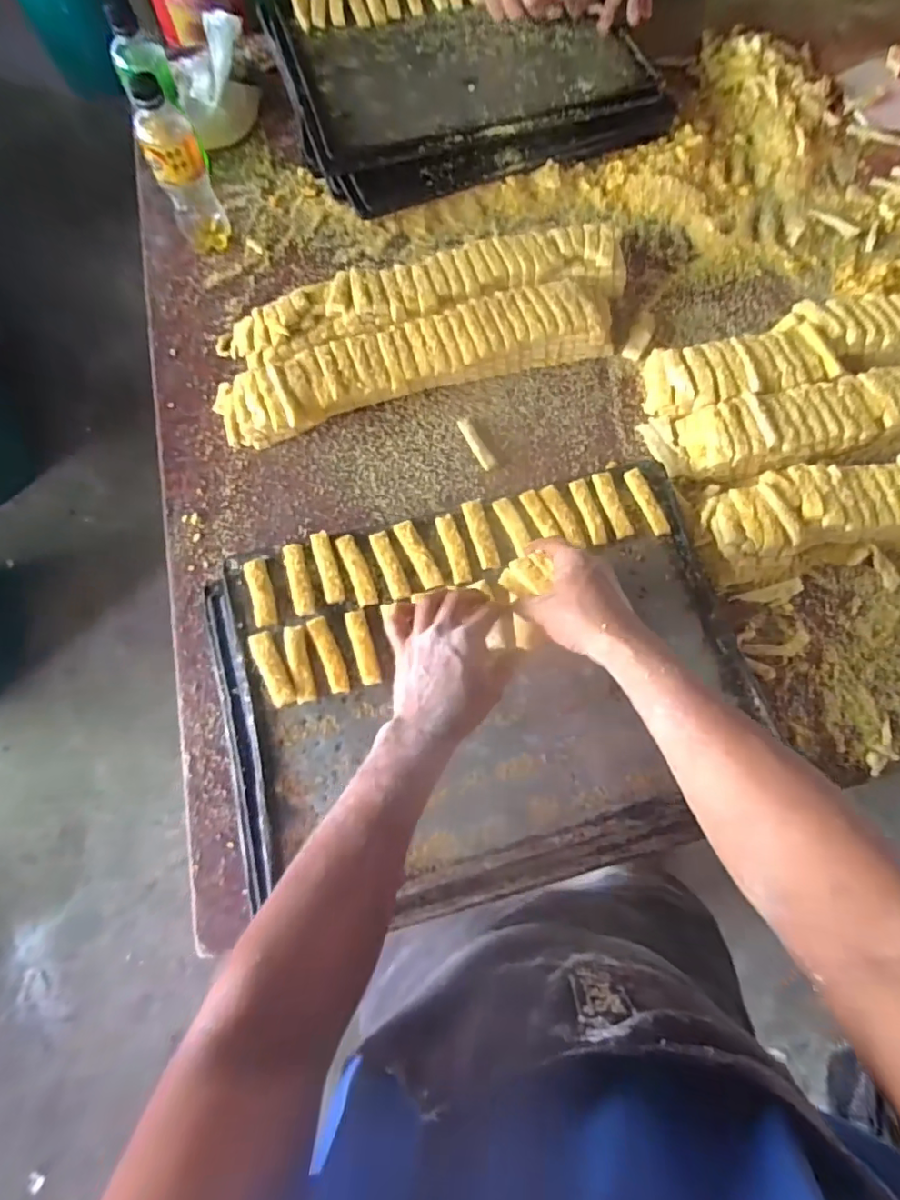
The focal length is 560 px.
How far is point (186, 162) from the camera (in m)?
0.61
